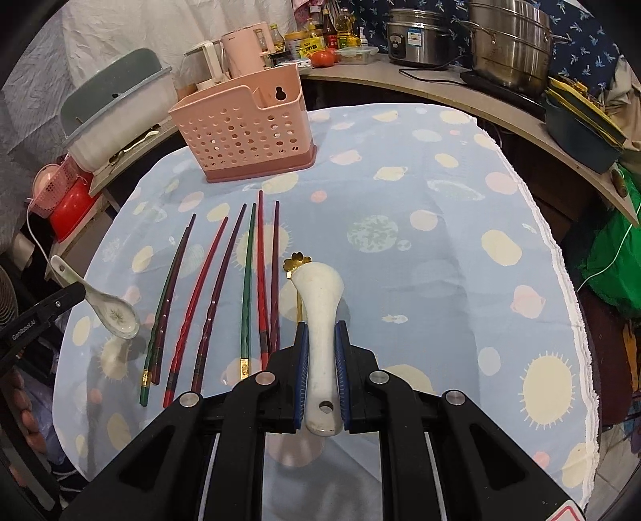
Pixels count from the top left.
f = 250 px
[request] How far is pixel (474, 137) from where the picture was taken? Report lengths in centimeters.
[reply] 31.2 centimeters
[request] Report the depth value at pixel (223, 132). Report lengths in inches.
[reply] 11.1 inches
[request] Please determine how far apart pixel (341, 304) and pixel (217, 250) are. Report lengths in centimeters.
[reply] 16.4 centimeters
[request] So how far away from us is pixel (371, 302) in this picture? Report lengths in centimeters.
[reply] 20.7 centimeters
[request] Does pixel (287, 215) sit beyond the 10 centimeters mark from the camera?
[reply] Yes
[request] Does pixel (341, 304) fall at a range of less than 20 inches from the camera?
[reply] Yes
